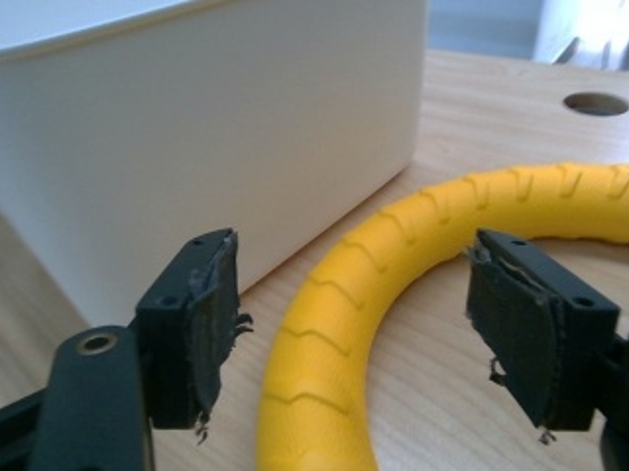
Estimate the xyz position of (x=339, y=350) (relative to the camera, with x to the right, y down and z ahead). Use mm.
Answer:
(9, 43, 161)

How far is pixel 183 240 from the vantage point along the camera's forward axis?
0.188 metres

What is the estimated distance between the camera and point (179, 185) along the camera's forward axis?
0.174 metres

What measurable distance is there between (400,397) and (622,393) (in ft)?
0.408

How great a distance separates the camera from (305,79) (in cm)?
19.9

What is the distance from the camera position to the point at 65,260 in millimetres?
164

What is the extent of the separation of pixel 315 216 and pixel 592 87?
1.030 ft

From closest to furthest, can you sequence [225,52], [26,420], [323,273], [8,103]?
[26,420] < [8,103] < [225,52] < [323,273]

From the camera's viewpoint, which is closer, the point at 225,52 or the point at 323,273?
the point at 225,52

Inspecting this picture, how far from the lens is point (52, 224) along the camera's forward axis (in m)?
0.153

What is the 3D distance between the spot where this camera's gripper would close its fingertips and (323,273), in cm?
7.6

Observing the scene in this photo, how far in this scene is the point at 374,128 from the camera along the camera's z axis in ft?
0.850

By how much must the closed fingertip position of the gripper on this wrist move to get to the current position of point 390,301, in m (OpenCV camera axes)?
(0.026, 0.024, 0.087)

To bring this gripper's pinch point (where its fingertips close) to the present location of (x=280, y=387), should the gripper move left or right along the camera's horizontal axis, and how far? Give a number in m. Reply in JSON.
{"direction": "left", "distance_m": 0.022}

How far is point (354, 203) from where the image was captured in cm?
27.9

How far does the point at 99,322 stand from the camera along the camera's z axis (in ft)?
0.628

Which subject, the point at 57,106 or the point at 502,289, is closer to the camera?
the point at 502,289

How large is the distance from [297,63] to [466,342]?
15.0cm

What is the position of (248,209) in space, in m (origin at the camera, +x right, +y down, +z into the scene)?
(-0.032, -0.013, 0.209)

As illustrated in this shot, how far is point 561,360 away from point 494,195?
164mm

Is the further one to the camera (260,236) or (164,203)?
(260,236)

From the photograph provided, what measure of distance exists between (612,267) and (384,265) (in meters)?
0.127

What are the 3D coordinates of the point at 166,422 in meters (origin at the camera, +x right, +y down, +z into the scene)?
(-0.025, 0.032, 0.073)

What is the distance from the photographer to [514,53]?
59.97 inches

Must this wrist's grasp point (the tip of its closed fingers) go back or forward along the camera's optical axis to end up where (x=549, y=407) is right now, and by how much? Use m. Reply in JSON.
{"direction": "back", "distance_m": 0.039}

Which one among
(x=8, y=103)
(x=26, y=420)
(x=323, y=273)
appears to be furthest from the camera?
(x=323, y=273)

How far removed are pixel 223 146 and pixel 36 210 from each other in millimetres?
73
